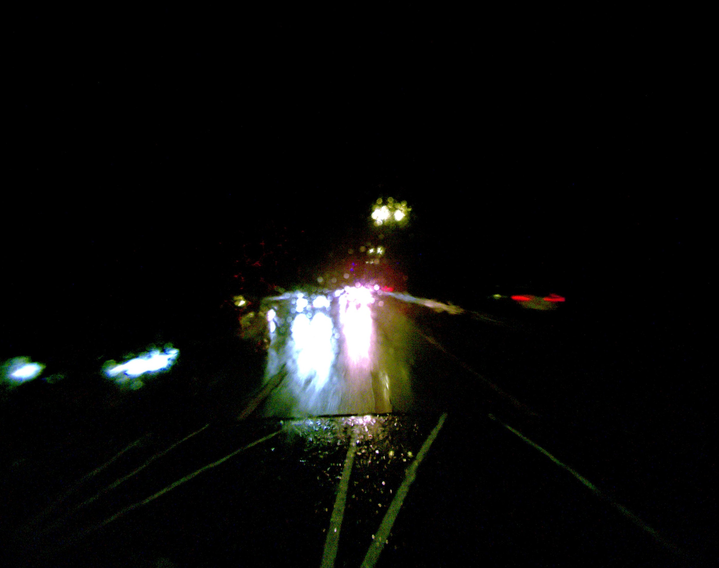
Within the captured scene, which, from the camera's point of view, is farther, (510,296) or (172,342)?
(510,296)

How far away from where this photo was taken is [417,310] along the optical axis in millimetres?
14908

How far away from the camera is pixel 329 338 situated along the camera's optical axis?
8.44m

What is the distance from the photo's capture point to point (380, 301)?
2604 cm

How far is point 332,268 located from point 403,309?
207 ft

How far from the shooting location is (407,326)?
34.0 ft

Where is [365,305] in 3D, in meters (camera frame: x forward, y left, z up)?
(22.77, -0.41, -1.71)

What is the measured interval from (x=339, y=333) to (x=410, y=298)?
11.8m

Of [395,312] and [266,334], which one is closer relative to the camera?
[266,334]

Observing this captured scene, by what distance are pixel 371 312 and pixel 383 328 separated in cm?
628

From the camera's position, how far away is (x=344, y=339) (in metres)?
8.26

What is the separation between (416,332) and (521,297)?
511cm

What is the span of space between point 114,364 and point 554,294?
38.3 feet

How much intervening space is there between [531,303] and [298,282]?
49.0m

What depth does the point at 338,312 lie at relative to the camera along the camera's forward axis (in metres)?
16.6

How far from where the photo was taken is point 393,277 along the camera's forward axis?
3062 centimetres

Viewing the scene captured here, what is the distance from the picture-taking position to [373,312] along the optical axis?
53.2 ft

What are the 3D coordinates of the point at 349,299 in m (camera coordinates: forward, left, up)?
(23.25, 1.09, -1.21)

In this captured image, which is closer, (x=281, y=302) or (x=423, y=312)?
(x=423, y=312)

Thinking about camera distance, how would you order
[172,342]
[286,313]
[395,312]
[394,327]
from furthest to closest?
[286,313]
[395,312]
[394,327]
[172,342]

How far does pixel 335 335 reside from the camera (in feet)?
28.9

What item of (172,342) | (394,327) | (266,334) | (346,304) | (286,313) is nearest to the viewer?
(172,342)

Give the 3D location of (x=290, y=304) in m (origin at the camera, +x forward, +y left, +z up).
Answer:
(26.86, 7.54, -1.84)
